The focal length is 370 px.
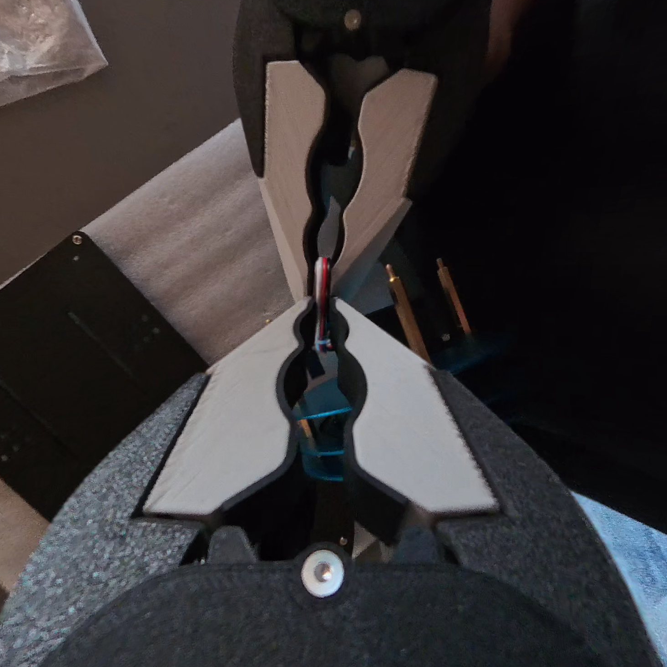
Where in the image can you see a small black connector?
(313, 367)

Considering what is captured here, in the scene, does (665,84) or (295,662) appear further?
(665,84)

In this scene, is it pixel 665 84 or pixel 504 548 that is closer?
pixel 504 548

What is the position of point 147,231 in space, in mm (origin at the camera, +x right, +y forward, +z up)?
(-115, 226, 63)

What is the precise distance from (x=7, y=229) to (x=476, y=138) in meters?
0.272

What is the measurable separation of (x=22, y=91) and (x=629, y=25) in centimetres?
29.6

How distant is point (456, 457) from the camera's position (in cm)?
7.3

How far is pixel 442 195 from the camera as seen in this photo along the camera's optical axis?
0.210 m

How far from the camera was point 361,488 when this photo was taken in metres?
0.072

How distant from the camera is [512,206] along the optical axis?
6.86 inches

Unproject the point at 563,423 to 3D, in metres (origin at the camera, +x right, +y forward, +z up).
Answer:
(0.116, 0.186, -0.045)

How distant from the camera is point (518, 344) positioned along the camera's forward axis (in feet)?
0.601

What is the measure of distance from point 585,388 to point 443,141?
123 millimetres

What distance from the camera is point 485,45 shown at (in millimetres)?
123

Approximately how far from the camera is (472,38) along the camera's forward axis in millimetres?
123

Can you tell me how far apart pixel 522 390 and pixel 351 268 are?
0.348 ft

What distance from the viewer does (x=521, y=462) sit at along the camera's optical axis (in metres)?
0.073
